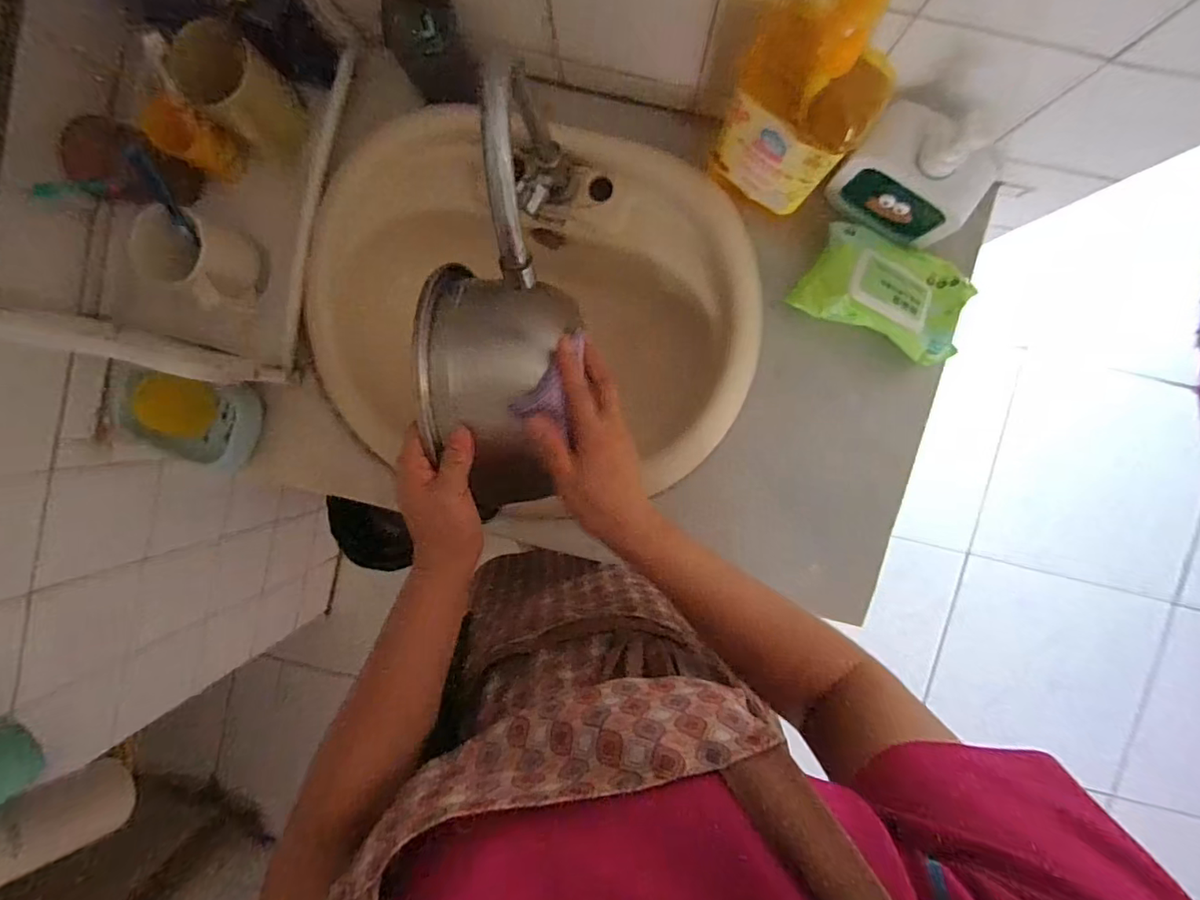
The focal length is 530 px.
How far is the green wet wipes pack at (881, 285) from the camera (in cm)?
57.7
